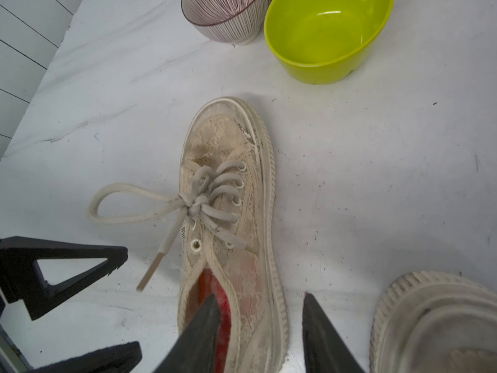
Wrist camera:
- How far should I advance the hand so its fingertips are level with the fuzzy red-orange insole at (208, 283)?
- Moving straight along its axis, the tool tip reaches the level of the fuzzy red-orange insole at (208, 283) after 5.4 centimeters.
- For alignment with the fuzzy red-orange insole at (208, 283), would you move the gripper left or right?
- From the hand's current position, the fuzzy red-orange insole at (208, 283) is to the left.
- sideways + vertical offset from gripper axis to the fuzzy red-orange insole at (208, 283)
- The in-plane displacement from the gripper axis to the fuzzy red-orange insole at (208, 283) amounts to 4.2 centimeters to the left and 5.1 centimeters down.
